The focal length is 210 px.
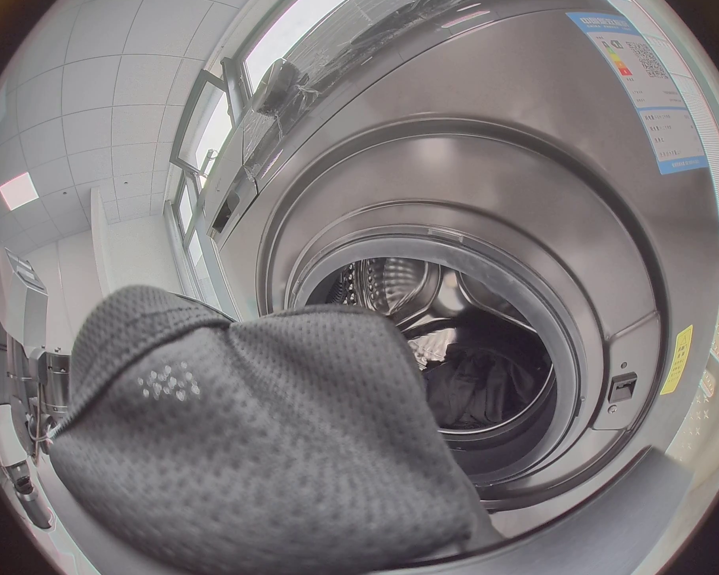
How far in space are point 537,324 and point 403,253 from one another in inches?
3.89

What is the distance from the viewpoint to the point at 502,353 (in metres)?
0.254

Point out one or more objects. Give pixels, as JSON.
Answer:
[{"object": "drum", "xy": [377, 283]}, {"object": "dark garment", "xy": [250, 427]}]

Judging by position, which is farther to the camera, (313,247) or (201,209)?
(201,209)

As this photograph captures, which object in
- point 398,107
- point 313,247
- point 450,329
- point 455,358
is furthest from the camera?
point 450,329

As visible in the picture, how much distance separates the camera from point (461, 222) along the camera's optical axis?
0.114m

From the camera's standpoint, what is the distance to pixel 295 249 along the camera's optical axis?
21.1cm

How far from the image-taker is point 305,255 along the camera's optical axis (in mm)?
205

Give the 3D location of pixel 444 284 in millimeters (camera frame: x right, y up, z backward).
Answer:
(173, 6, -399)

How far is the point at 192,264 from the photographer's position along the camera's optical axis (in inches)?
103.96

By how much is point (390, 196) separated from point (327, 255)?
0.076 m

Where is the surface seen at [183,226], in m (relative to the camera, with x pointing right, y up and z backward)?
(-2.840, 0.983, -2.610)

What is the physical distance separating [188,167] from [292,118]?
299.8 centimetres

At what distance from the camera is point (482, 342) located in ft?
0.983

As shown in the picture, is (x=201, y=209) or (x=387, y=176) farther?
(x=201, y=209)

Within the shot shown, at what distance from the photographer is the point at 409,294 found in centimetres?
47.1

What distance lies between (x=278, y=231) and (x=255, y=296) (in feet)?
0.426

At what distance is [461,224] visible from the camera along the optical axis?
11.5cm
